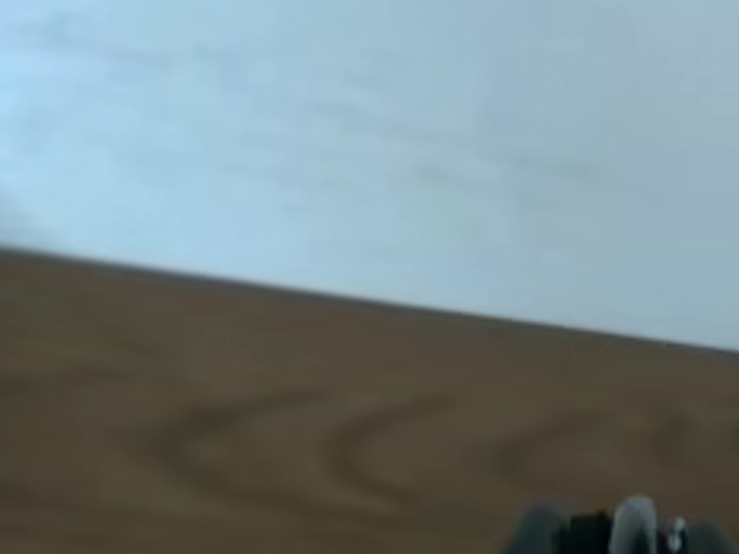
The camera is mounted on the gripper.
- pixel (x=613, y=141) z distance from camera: 565 millimetres.
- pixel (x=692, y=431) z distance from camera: 718 millimetres.
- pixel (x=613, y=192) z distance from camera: 602 millimetres.
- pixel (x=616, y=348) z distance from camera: 731 millimetres.
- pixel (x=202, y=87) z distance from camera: 495 millimetres.
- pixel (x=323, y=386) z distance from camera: 601 millimetres.
